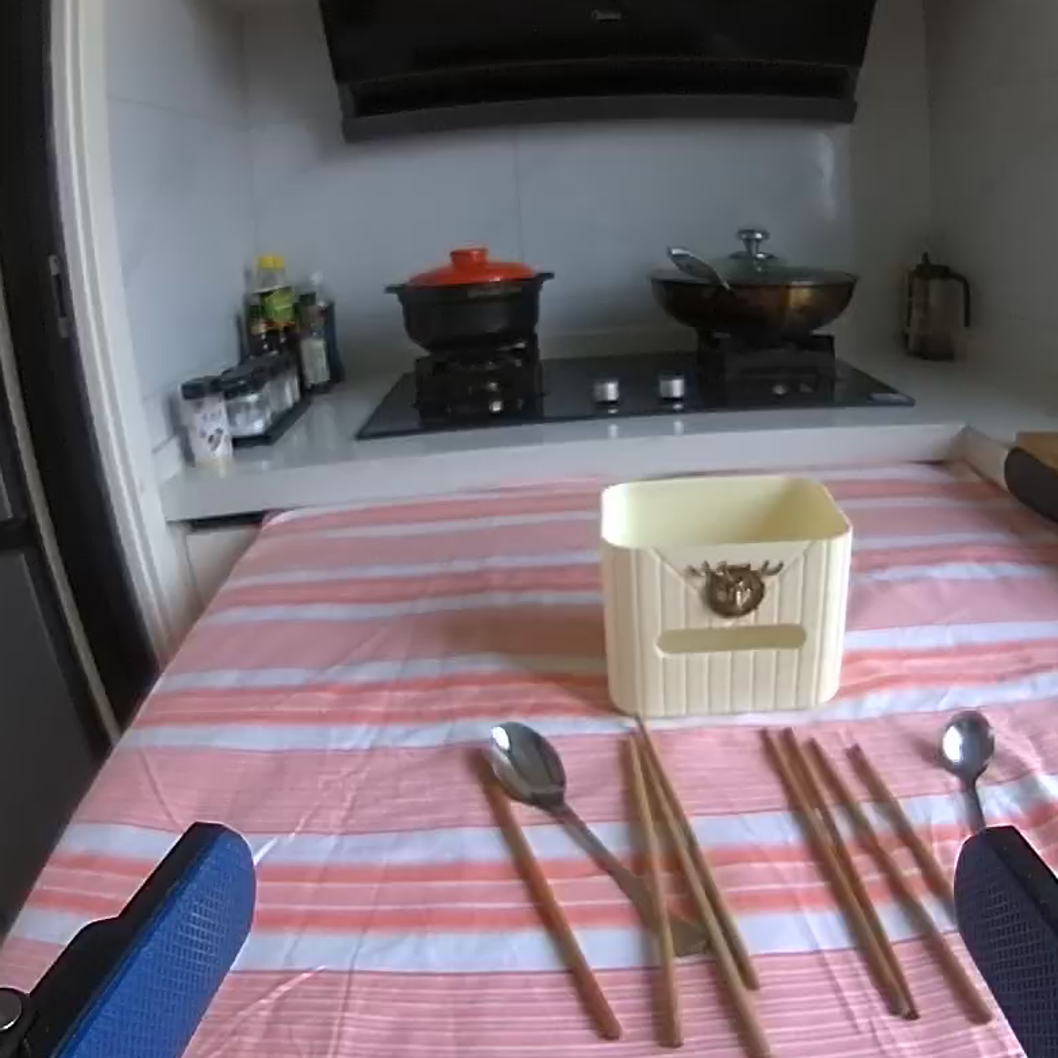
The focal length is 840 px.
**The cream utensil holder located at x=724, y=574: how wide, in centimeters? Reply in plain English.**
Best guess: 15.5 centimetres.

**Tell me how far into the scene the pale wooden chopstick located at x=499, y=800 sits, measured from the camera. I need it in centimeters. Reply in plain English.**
The depth is 48.3 centimetres.

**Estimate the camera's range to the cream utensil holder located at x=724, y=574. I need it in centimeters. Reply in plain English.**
Roughly 50.5 centimetres from the viewpoint.

